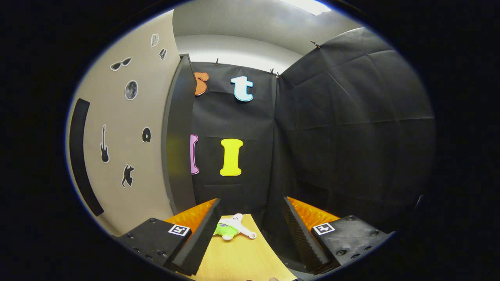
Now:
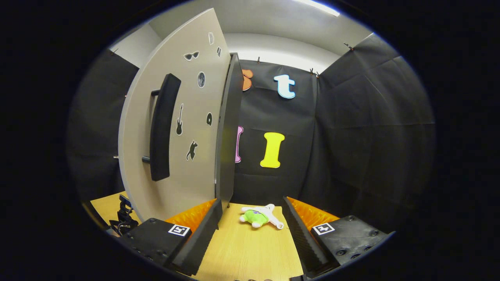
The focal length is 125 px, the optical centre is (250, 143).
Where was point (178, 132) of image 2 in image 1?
[104, 160]
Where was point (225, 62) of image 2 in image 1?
[172, 66]
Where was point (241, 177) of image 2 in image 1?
[201, 188]
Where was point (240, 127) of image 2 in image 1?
[193, 136]
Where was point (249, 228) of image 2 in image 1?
[221, 240]
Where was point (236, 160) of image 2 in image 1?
[193, 172]
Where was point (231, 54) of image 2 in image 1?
[181, 56]
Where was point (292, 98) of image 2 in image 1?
[250, 101]
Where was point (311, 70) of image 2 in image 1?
[271, 70]
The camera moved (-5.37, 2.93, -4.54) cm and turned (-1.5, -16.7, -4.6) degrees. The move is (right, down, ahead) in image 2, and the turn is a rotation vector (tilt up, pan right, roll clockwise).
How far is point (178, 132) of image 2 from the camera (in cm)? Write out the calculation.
In image 1: (104, 160)
Lens distortion: too large to triangulate
Depth by eye ~ 18.4 cm
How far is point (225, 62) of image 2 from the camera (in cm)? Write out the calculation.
In image 1: (172, 66)
Lens distortion: too large to triangulate
Depth by eye ~ 36.6 cm
